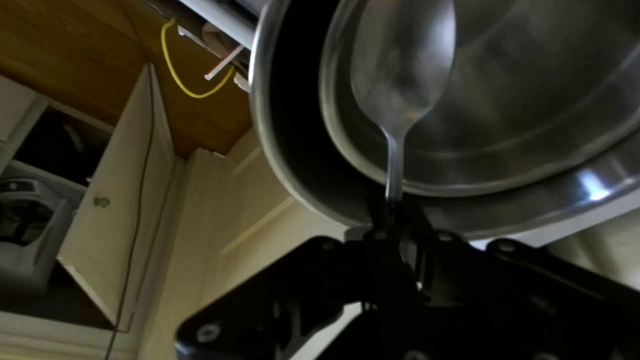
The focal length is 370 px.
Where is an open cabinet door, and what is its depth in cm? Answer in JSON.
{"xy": [118, 200], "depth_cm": 92.3}
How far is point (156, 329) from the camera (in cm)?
105.8
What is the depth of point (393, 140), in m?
0.172
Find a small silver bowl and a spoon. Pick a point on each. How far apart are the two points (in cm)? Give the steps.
Small silver bowl: at (504, 135), depth ≈ 22.7 cm
Spoon: at (402, 65), depth ≈ 16.0 cm
Gap in the image plane ≈ 8.1 cm
Depth gap = 22.7 - 16.0 = 6.7 cm
Total distance = sqrt(gap in the image plane^2 + depth gap^2) = sqrt(8.1^2 + 6.7^2) = 10.5 cm
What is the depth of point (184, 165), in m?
1.549
